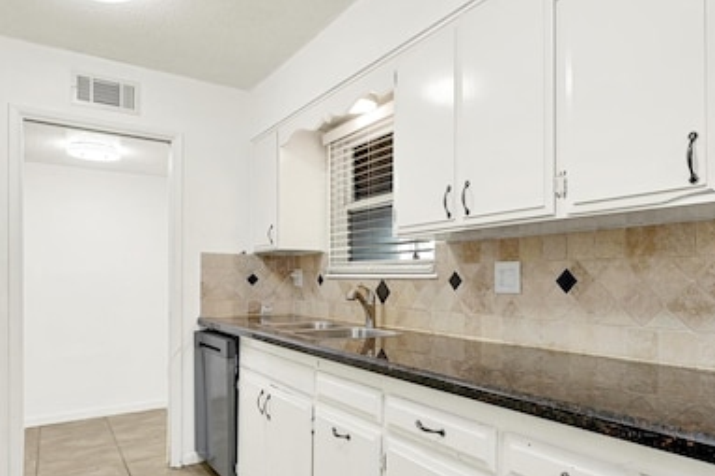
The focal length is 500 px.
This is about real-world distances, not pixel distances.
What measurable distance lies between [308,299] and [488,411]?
231 centimetres

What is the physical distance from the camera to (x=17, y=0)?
8.33 feet

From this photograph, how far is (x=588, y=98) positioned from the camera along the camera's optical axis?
133 centimetres

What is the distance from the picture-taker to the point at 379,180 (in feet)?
9.18

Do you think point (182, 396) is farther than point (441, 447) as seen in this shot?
Yes

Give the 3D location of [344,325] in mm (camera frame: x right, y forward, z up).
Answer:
(-68, 2864, -520)

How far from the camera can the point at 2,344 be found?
2.75m

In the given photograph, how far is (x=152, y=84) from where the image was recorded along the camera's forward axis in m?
3.28

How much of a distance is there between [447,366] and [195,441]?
2.40 meters

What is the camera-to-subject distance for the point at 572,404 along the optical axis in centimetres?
96

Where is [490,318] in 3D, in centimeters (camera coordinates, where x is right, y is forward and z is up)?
(54, 195, -33)

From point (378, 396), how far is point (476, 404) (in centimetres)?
43

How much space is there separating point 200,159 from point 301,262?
3.11 feet

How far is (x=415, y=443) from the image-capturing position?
1.38m

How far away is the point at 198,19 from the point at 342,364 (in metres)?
1.97

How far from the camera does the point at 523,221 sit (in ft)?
4.96

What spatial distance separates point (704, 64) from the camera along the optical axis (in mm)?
1098

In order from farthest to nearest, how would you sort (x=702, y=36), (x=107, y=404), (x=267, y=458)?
(x=107, y=404), (x=267, y=458), (x=702, y=36)

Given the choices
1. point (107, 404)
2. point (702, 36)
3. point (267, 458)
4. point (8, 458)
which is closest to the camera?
point (702, 36)

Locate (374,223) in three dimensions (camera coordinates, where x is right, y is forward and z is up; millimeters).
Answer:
(104, 2833, 74)

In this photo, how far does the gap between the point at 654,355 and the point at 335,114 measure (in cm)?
183

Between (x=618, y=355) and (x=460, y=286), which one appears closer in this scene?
(x=618, y=355)

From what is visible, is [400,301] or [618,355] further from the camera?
[400,301]
